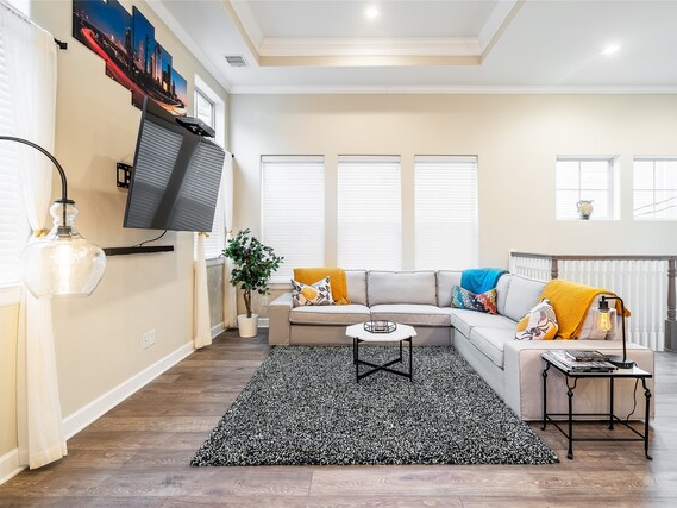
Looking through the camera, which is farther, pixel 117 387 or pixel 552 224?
pixel 552 224

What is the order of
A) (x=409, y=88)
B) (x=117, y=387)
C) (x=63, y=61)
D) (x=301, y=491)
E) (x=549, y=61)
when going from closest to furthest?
(x=301, y=491) → (x=63, y=61) → (x=117, y=387) → (x=549, y=61) → (x=409, y=88)

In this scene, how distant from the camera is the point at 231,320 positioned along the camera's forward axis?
15.5 ft

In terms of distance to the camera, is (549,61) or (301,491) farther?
(549,61)

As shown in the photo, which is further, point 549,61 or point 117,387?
point 549,61

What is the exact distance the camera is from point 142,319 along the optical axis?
2938 mm

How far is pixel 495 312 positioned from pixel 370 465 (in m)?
2.50

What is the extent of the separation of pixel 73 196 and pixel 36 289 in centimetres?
114

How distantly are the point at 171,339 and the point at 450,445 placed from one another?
268cm

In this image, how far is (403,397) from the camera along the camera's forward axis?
2.57 metres

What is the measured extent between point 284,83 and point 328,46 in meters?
0.82

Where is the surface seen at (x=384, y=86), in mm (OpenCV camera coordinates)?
(627, -2239, 4609)

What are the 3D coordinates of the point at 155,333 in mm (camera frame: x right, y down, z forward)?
(-1603, 701, 3129)

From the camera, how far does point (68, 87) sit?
2195mm

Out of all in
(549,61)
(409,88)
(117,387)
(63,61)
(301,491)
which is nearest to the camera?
(301,491)

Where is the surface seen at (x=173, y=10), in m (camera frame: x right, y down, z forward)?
(-1.47, -2.17, 3.17)

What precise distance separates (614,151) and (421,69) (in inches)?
112

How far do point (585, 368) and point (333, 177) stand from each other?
3.64 metres

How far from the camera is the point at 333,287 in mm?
4394

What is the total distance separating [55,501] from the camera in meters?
1.66

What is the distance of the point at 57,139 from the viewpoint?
211 centimetres

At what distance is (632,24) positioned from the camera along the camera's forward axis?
10.5 ft

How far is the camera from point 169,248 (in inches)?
129
